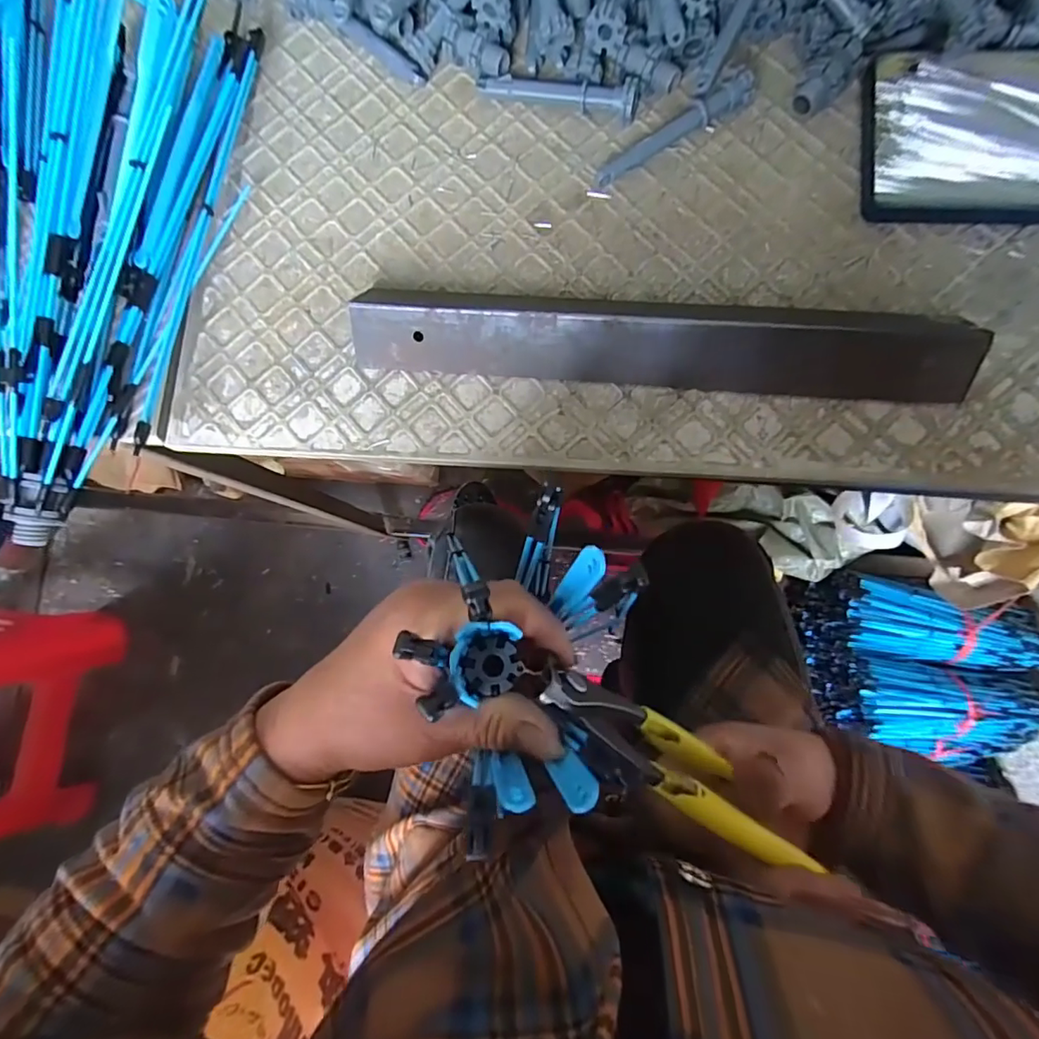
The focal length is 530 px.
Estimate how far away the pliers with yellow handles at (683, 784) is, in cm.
22.8
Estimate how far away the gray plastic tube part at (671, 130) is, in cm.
29.6
